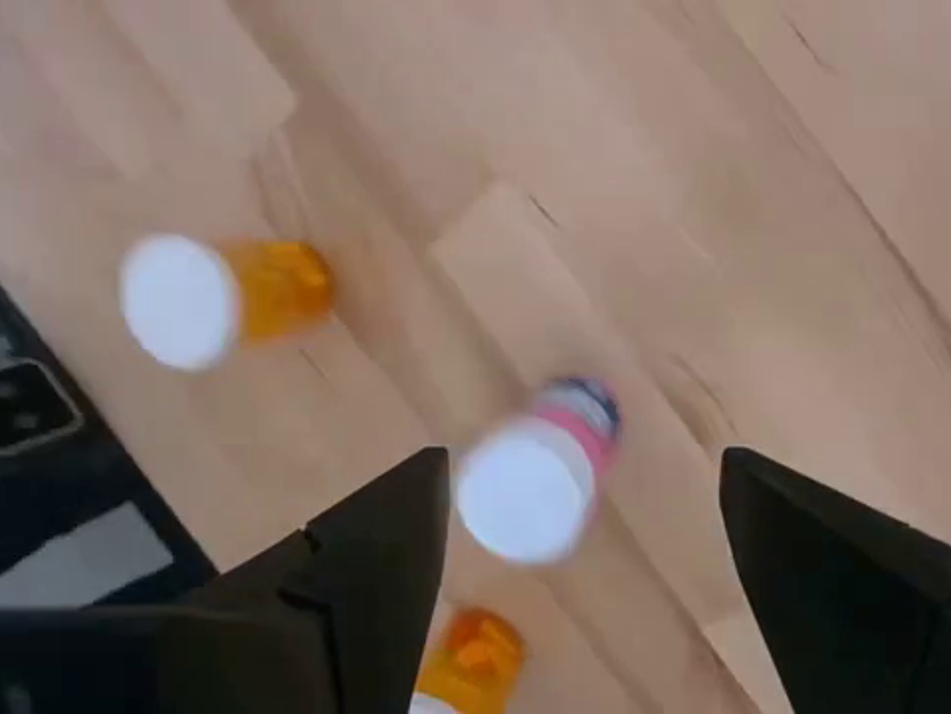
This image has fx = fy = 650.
viewer distance to the white cap at (x=183, y=296)	21.5 centimetres
viewer distance to the small orange bottle at (x=468, y=675)	25.6 centimetres
the white cap at (x=183, y=296) lateral side	left
the small orange bottle at (x=468, y=675) up/down offset (gripper frame)	15.1 centimetres down
the small orange bottle at (x=468, y=675) left-right relation to gripper	left
